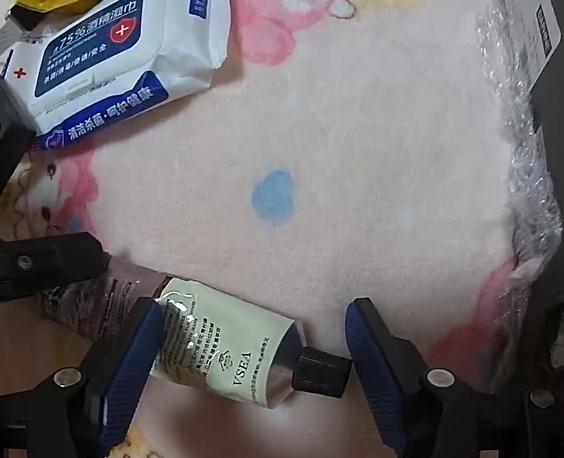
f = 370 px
**Question:** Order the spot at (375, 186) and the spot at (9, 39) by distance to the camera: which is closest?
**Answer:** The spot at (375, 186)

**Question:** how about the spot at (321, 175), is it farther than 300 millimetres from the camera
(yes/no)
**Answer:** No

**Question:** Less than 50 millimetres from the camera: is that where the spot at (42, 269) is? (yes/no)
**Answer:** No

**Question:** Which is further into the scene, the spot at (76, 150) or the spot at (180, 286)?
**Answer:** The spot at (76, 150)

**Question:** How far is the spot at (42, 269) away from the spot at (9, 39)? Roughly is fine.
**Answer:** 175 millimetres

**Question:** From the spot at (76, 150), how far is the spot at (375, 186)? Roughly is fine.
**Answer:** 139 millimetres

